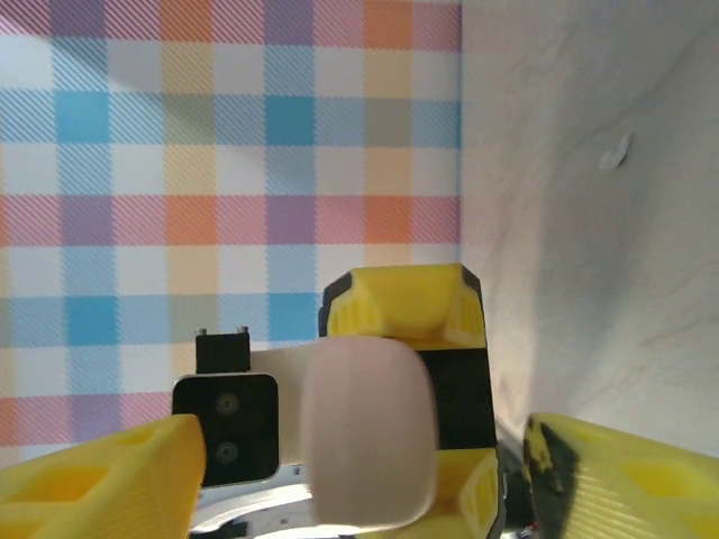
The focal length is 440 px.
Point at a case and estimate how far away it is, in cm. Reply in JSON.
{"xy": [365, 432], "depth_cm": 8.0}
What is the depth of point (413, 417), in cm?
8.2
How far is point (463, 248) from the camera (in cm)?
75.0
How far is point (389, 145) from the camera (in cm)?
79.9
